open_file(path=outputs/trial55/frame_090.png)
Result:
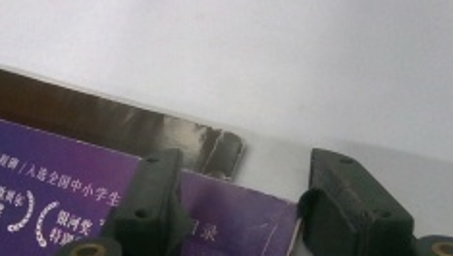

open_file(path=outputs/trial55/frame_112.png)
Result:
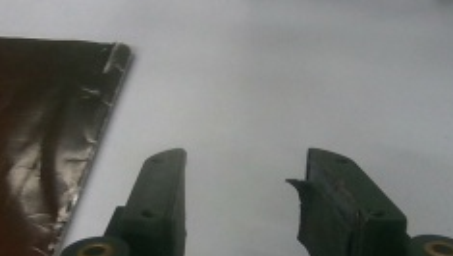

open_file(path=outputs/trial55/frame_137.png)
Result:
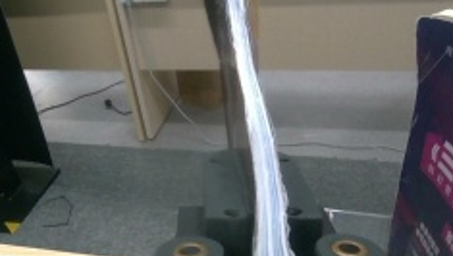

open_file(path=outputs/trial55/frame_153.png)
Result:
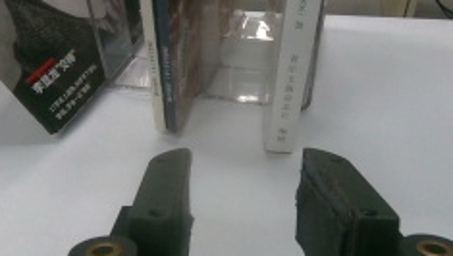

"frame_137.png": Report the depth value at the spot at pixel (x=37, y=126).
1416 mm or so.
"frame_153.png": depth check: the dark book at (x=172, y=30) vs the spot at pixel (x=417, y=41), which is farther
Looks like the spot at pixel (x=417, y=41).
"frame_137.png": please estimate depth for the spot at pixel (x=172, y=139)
It's 1791 mm away.
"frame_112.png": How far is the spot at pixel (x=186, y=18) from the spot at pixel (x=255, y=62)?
Best guess: 42 mm.
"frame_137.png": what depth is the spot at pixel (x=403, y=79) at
Maybe 2122 mm.
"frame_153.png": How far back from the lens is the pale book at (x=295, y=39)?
221 mm, roughly.
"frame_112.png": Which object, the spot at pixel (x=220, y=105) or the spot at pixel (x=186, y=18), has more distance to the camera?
That's the spot at pixel (x=186, y=18).
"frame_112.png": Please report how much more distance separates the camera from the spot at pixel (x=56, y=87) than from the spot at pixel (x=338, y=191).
Depth difference is 100 mm.
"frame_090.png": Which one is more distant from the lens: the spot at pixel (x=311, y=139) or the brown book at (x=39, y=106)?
Farther: the brown book at (x=39, y=106)
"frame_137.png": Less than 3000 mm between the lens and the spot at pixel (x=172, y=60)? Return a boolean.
true
